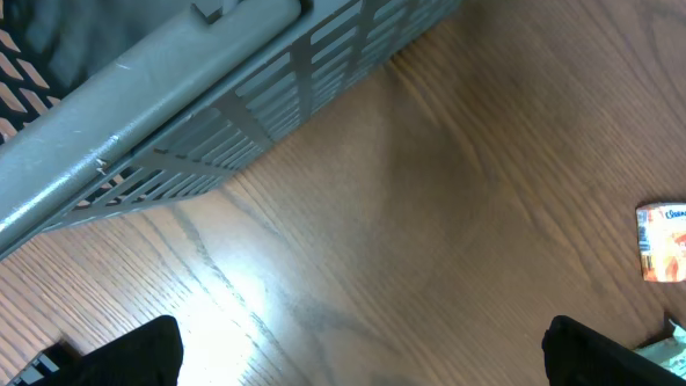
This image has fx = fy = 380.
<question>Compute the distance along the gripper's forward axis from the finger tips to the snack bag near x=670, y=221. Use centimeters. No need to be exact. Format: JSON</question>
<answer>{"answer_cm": 24}</answer>
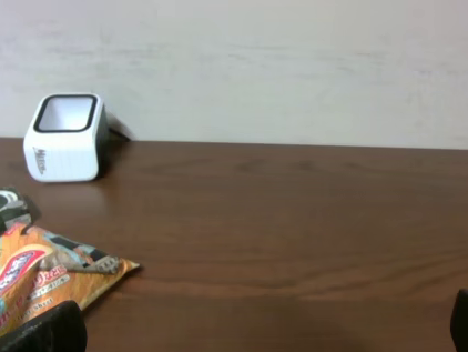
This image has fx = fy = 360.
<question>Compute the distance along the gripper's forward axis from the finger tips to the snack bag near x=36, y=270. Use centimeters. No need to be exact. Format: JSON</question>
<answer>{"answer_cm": 16}</answer>
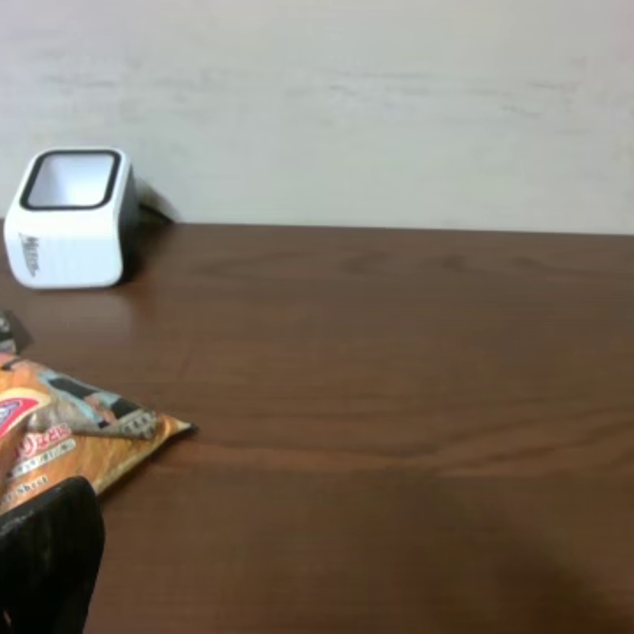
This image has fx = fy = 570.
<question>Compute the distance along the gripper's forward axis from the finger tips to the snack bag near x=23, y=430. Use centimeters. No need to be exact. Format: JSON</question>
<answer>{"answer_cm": 16}</answer>
